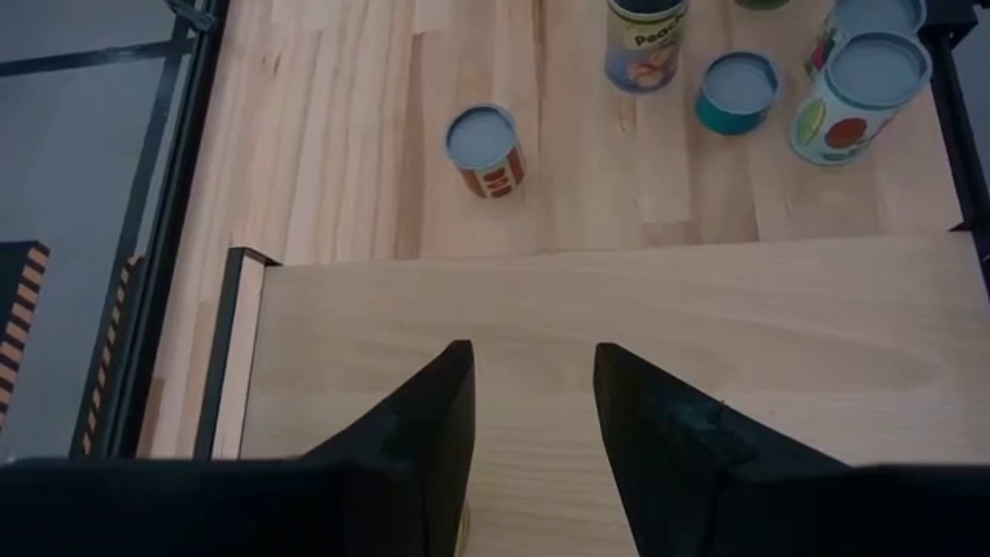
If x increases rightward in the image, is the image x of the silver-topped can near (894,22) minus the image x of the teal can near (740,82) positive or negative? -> positive
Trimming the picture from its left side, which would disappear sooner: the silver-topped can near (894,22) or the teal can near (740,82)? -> the teal can
